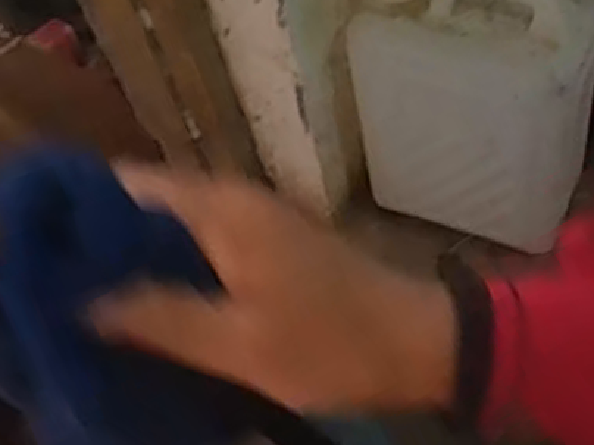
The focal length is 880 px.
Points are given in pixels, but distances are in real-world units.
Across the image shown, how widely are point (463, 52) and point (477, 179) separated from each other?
7.35 inches

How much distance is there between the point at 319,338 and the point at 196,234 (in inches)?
1.97

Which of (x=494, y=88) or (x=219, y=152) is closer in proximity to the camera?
(x=494, y=88)

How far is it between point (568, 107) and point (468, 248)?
0.27 metres

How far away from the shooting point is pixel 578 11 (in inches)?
30.68

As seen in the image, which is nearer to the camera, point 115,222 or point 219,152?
point 115,222

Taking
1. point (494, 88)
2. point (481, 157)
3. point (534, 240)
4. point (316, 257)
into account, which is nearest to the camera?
point (316, 257)

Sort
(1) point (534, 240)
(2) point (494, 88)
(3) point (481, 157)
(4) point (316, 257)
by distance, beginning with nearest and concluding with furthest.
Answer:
(4) point (316, 257), (2) point (494, 88), (3) point (481, 157), (1) point (534, 240)

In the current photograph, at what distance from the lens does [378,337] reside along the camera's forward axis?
0.27 metres

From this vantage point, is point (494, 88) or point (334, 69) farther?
point (334, 69)

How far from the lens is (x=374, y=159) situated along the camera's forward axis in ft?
3.27

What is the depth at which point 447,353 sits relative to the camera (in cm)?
28.1

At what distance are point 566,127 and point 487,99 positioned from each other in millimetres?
87

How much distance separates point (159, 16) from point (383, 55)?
204 mm

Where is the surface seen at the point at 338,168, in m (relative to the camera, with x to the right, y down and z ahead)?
(0.047, -0.061, 0.992)

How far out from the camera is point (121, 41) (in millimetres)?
882

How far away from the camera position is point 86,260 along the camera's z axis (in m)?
0.27

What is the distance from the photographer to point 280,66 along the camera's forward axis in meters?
0.84

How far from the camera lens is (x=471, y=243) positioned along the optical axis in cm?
102.2

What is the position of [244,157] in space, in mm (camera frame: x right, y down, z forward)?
(-58, -75, 1031)

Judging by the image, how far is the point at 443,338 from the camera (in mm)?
284

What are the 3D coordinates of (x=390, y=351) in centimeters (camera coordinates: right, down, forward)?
(2.9, 4.0, 27.4)

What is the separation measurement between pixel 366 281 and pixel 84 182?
89mm
